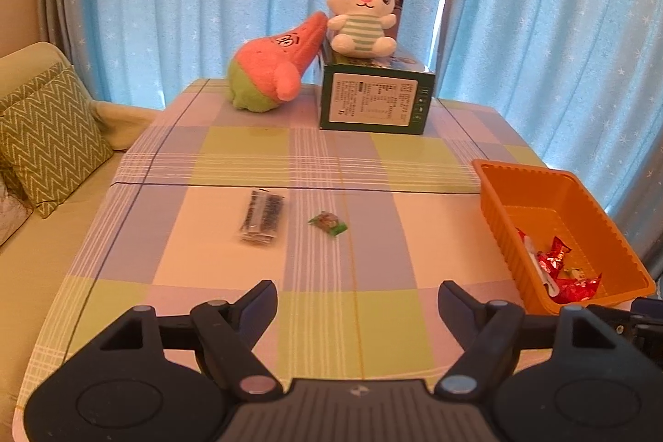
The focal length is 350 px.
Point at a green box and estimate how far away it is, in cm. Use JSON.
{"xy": [379, 93], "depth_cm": 59.0}
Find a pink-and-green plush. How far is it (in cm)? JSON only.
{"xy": [266, 69], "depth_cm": 58.5}
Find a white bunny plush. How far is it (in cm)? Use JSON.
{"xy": [361, 2], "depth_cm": 51.7}
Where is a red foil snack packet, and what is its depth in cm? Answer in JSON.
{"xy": [573, 291], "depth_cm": 33.4}
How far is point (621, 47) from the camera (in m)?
0.708
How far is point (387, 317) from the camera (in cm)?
33.6
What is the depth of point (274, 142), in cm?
55.7
